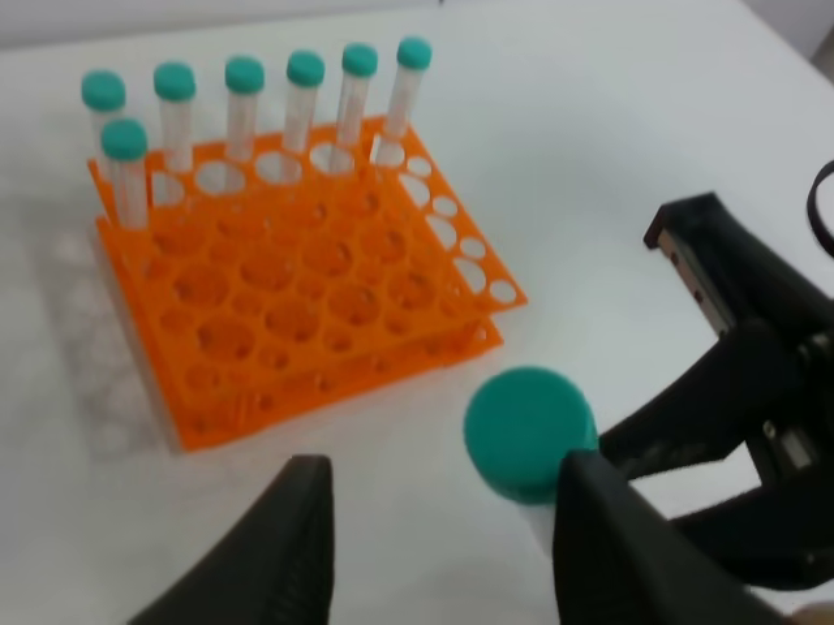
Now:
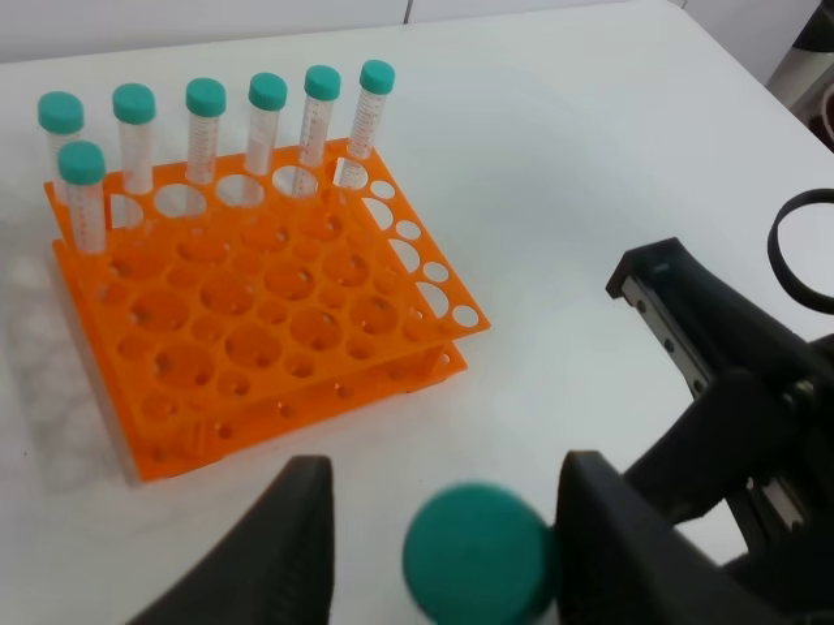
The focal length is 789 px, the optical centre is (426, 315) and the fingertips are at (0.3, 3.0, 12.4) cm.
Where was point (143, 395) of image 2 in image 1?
[186, 367]
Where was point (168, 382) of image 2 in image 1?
[210, 355]
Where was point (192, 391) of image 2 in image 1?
[233, 364]
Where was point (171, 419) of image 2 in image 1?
[213, 391]
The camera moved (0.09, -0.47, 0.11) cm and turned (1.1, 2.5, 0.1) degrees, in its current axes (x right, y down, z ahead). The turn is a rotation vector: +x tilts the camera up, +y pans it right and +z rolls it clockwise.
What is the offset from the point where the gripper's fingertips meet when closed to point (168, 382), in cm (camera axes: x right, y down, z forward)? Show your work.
Match in image 1: (210, 355)
Lens distortion: small, but there's too little parallax to triangulate reliably
Depth ≈ 36.5 cm
Right of the camera ≈ -11.8 cm
Down from the camera ≈ 3.0 cm
Offset = (right, down, depth) - fingertips = (-11.8, 3.0, 36.5) - (0.3, 3.0, 12.4) = (-12.1, 0.0, 24.1) cm
Between the fingers? no
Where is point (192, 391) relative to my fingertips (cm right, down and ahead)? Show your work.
Match in image 1: (233, 364)
Lens distortion: small, but there's too little parallax to triangulate reliably
Depth ≈ 36.7 cm
Right of the camera = (x - centre x) · depth / focal length = (192 - 426) · 36.7 / 789 = -10.9 cm
Down from the camera = (y - centre y) · depth / focal length = (391 - 315) · 36.7 / 789 = 3.5 cm
Offset = (right, down, depth) - fingertips = (-10.9, 3.5, 36.7) - (0.3, 3.0, 12.4) = (-11.2, 0.5, 24.3) cm
Between the fingers? no
